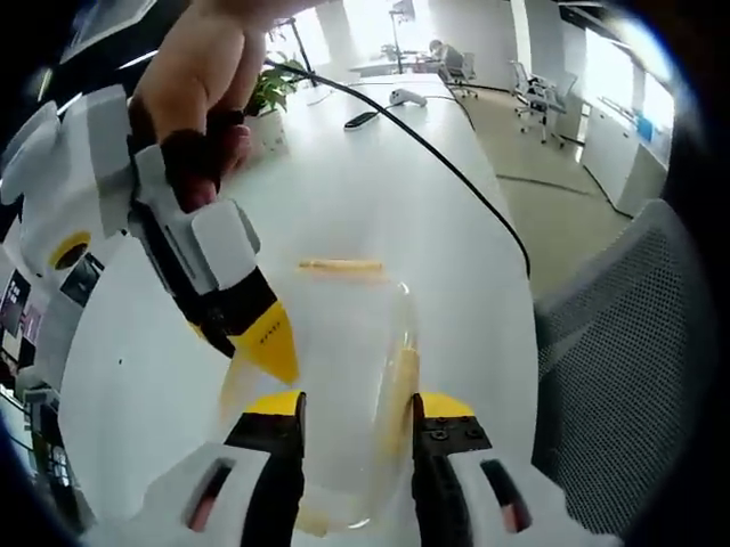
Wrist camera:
<question>Could you tell me how far apart the spot at column 430, row 333 and the spot at column 315, row 274 really are, in inches?</question>
<answer>5.6</answer>
<question>From where this photo was taken, how far away is the spot at column 322, row 324, in inches?</question>
<answer>9.2</answer>
<question>How far apart, point to point, are the spot at column 322, row 324 and the spot at column 334, row 367, in inches?</question>
<answer>1.9</answer>
<question>Does the camera see the spot at column 528, row 229 from a shorter distance than the spot at column 315, row 274? Reply YES or NO.</question>
<answer>NO</answer>
<question>farther from camera: the spot at column 430, row 333 than the spot at column 314, row 264? Reply YES or NO.</question>
<answer>NO</answer>
<question>Measure the spot at column 314, row 264 to the spot at column 156, row 324, straight line. I need it in inches.</question>
<answer>11.5</answer>
<question>The spot at column 334, row 367 is how far from the camera, in inches?</question>
<answer>8.1</answer>
